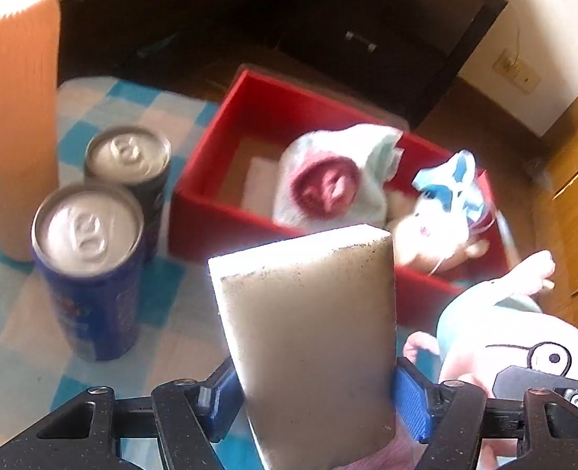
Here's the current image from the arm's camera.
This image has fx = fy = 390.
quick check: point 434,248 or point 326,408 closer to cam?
point 326,408
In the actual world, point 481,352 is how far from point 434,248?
6.0 inches
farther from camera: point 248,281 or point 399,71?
point 399,71
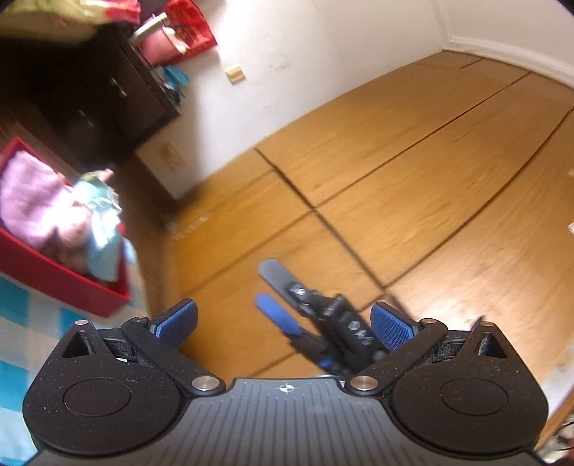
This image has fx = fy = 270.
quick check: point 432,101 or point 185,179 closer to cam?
point 432,101
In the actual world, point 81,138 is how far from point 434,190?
52.7 inches
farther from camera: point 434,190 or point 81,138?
point 81,138
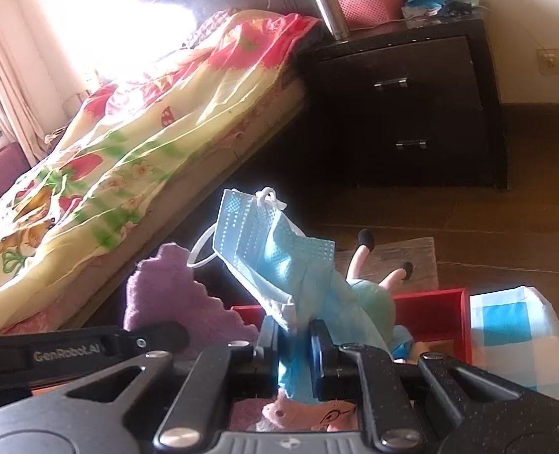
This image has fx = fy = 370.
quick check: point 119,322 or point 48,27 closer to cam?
point 119,322
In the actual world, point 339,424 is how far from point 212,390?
10.0 inches
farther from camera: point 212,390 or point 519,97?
point 519,97
